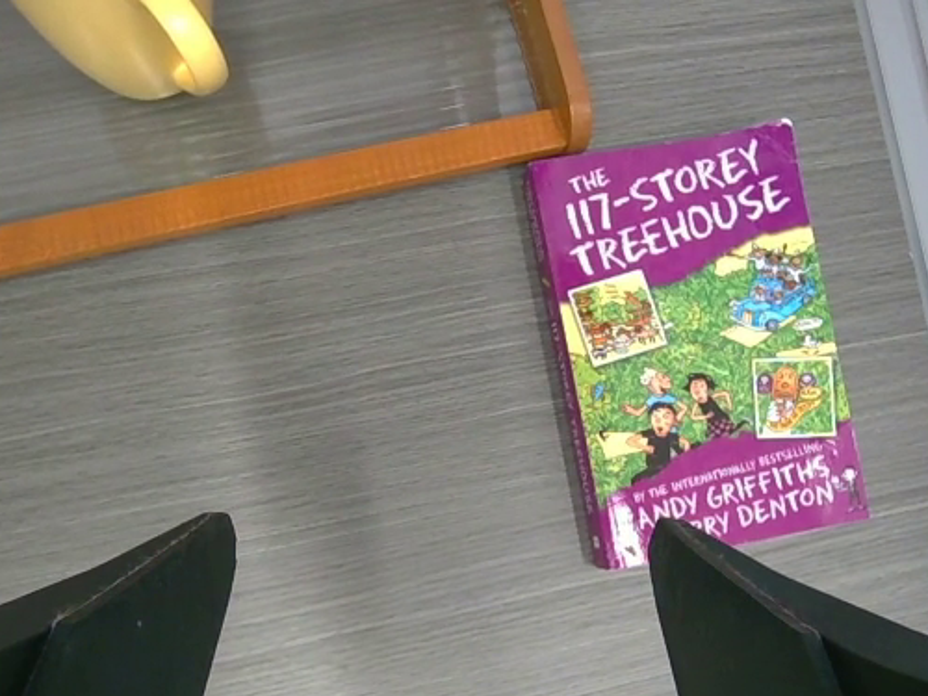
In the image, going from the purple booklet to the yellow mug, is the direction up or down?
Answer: Up.
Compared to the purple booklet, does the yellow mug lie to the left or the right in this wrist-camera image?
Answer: Left.
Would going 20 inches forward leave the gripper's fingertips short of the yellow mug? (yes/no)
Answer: No.
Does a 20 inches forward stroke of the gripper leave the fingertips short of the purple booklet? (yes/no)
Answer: No.
